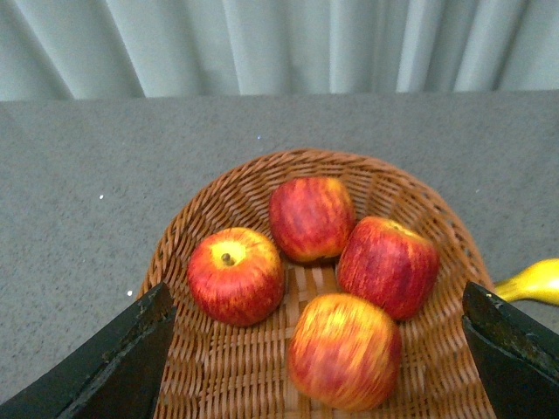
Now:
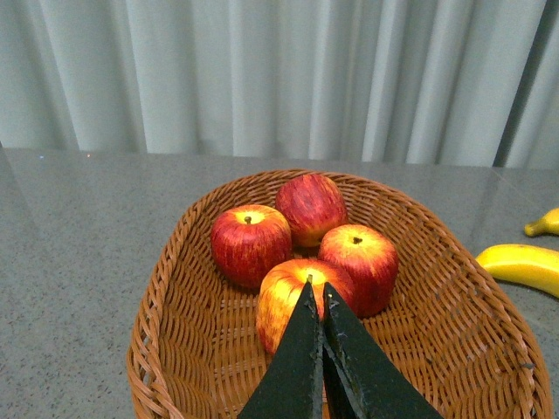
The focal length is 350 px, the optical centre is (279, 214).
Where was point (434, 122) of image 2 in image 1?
[499, 34]
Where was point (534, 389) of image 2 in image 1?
out of view
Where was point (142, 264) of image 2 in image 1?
[135, 275]
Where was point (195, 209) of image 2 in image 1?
[174, 231]
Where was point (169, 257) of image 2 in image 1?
hidden
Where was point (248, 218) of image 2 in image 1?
[226, 256]
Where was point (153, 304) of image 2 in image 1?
hidden
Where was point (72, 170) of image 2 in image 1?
[67, 133]
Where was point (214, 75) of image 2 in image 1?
out of view
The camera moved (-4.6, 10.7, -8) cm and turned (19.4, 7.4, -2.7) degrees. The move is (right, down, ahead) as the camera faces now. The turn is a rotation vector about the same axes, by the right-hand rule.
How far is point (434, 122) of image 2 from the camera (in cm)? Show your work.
Match in image 1: (499, 34)
Lens distortion: small
Corrected for the turn = (499, 34) rotated by (-19.4, -7.4, 2.7) degrees = (427, 180)
Shift in y = 180 - 122 = 58 px
Pixels from centre = 180 - 214 = -34 px
Depth = (focal length × move down - pixels from centre × move ahead) / shift = (350 × 10.7 - (-34) × (-8)) / 58 = (3745 - 272) / 58 = 3473 / 58 = 59.9 cm
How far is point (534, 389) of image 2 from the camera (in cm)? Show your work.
Match in image 1: out of view, so can't triangulate
Estimated depth ≈ 17.9 cm
